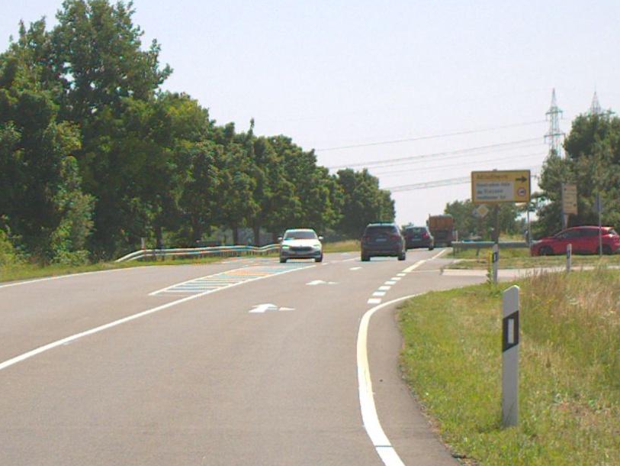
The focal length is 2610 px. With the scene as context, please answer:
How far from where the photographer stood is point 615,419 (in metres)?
21.6

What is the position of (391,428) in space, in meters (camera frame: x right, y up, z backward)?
(0.61, -1.44, -19.49)

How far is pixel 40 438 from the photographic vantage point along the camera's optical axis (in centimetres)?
1839

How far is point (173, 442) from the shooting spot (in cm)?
1820

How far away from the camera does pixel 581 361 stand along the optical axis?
3005 centimetres

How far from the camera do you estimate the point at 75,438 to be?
725 inches

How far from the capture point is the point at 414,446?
18.0m

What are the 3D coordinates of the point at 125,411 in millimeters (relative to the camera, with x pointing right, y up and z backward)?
(-1498, -1434, -21134)

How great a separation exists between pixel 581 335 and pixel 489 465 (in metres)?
16.3

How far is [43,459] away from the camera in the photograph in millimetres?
16776

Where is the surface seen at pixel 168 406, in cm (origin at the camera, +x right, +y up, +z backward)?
(-118, -144, -2179)

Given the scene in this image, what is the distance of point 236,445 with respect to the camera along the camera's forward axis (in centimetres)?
1789

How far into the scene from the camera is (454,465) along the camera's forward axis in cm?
1674
